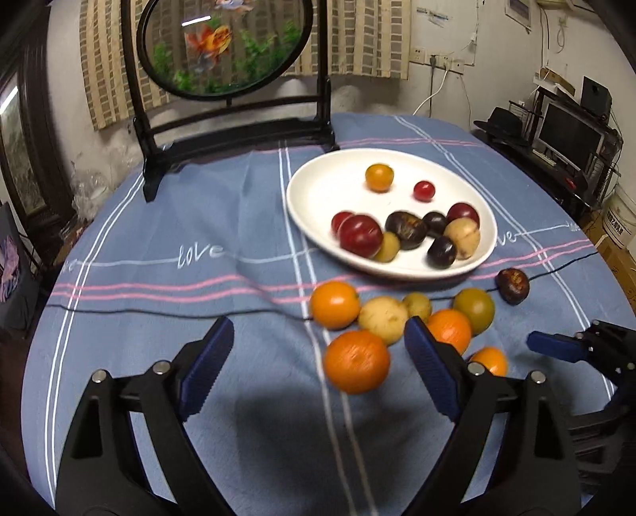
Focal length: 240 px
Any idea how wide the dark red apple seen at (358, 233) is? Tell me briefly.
Probably around 3.7 cm.
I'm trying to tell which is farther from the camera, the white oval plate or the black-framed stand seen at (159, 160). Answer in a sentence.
It would be the black-framed stand.
